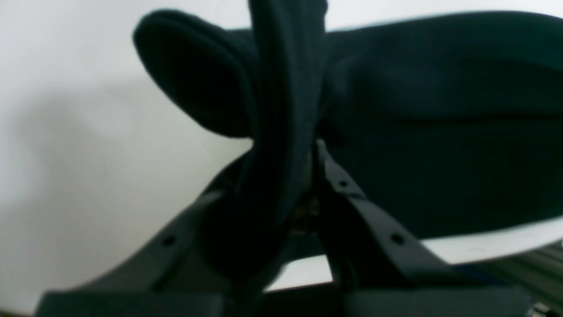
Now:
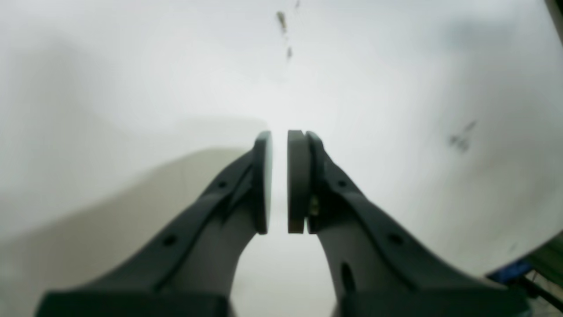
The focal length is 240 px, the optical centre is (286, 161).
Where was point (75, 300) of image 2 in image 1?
on the gripper
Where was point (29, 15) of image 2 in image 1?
out of view
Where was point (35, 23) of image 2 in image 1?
out of view
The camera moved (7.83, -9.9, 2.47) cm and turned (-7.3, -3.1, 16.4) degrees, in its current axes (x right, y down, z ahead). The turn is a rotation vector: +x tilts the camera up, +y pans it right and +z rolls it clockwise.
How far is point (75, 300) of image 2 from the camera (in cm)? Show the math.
Match in image 1: it moves with the camera, so can't triangulate
Depth ≈ 3.9 cm
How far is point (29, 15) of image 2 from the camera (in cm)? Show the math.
Match in image 1: out of view, so can't triangulate
Depth ≈ 12.8 cm
